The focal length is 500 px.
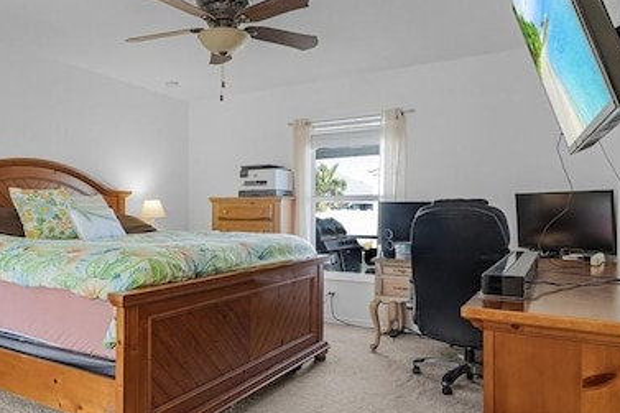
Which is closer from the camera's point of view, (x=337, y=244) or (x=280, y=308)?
(x=280, y=308)

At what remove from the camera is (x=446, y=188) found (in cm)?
462

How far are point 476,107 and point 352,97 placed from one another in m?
1.12

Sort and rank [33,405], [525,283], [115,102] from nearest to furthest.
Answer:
[525,283] → [33,405] → [115,102]

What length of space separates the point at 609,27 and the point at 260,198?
396 centimetres

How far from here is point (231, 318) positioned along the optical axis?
2.64 meters

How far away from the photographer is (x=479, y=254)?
294cm

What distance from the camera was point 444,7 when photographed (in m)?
3.39

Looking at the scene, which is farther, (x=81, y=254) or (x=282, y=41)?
(x=282, y=41)

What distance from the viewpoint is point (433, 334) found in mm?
3127

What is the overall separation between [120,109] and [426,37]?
2.89m

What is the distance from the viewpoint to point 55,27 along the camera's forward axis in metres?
3.32

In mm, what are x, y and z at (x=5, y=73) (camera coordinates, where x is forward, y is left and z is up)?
(3638, 2402, 1056)

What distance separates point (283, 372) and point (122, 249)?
1.39 metres

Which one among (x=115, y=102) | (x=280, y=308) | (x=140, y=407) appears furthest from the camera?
(x=115, y=102)

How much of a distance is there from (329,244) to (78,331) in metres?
3.34

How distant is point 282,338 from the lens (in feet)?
10.5

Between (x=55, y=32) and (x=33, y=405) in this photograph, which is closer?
(x=33, y=405)

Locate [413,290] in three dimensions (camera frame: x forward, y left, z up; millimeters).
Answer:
(3236, -622, -525)

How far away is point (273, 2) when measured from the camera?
98.5 inches

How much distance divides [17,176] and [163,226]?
1.98 m

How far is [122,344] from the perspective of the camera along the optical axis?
1925 mm

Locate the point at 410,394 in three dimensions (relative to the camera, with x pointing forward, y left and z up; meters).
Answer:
(3.13, -0.59, -1.14)
